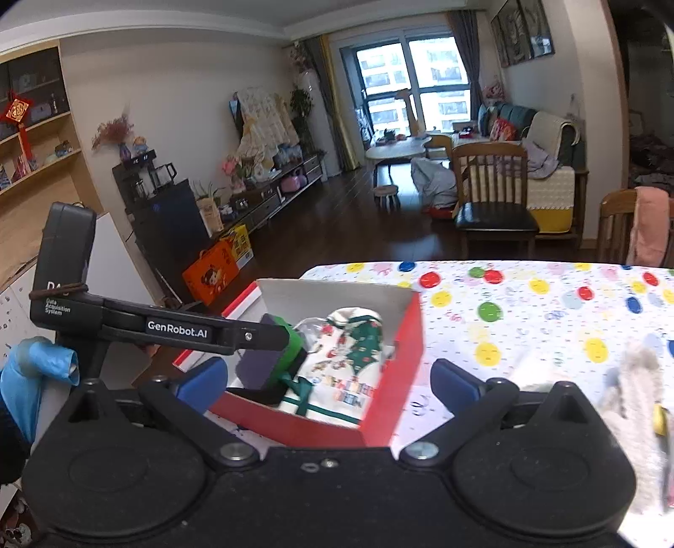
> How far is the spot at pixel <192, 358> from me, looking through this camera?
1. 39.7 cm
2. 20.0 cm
1
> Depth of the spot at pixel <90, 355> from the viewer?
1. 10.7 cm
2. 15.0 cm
2
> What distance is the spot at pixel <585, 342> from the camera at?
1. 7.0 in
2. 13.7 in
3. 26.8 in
2
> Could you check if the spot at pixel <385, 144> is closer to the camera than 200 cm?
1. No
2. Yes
1
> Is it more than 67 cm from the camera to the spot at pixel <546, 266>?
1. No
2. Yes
1
